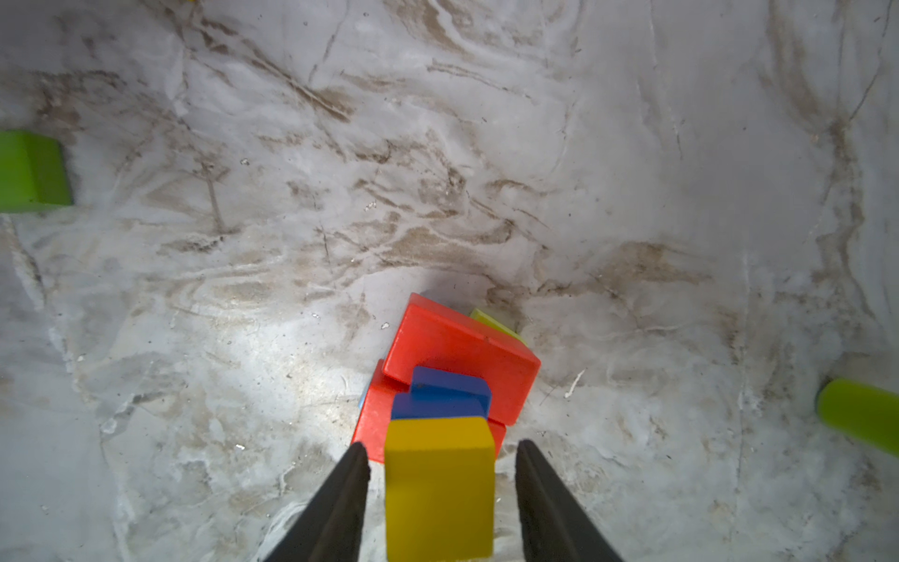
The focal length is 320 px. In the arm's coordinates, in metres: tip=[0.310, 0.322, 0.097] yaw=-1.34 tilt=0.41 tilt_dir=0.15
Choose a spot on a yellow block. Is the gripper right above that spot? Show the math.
Yellow block: at (438, 453)
Spot straight below the gripper: (439, 458)
Error right in the image ~ -0.001 m
Error up in the image ~ 0.009 m
Image right, in the arm's axes = (cos(yaw), sin(yaw)) = (cos(-1.34), sin(-1.34)) = (0.229, -0.973)
Image up, in the arm's axes = (-sin(yaw), cos(yaw)) = (0.973, 0.229)
Move = error right * image right + error up * image up = -0.001 * (0.229, -0.973) + 0.009 * (0.973, 0.229) = (0.009, 0.003) m
Goal = tip + move = (0.310, 0.322) + (0.009, 0.003) = (0.319, 0.325) m
Length of the move = sqrt(0.009**2 + 0.003**2) = 0.009 m
Lined up (within 0.02 m)? 0.009 < 0.02, so yes
